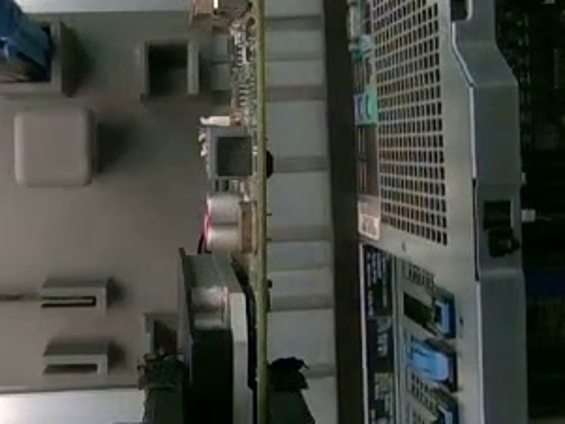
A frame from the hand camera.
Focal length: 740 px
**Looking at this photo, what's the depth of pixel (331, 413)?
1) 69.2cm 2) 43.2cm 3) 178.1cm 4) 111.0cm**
2

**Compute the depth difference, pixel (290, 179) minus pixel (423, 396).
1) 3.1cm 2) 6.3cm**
2

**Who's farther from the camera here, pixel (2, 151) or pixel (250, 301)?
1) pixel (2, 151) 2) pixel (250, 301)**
1

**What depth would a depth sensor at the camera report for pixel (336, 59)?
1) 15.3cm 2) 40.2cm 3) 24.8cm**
2

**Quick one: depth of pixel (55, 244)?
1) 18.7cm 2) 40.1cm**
2

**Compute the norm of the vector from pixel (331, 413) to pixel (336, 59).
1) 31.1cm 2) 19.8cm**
2

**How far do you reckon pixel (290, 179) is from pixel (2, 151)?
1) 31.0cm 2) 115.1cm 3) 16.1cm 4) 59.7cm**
3

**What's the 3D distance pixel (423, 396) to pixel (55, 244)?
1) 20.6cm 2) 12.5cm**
1

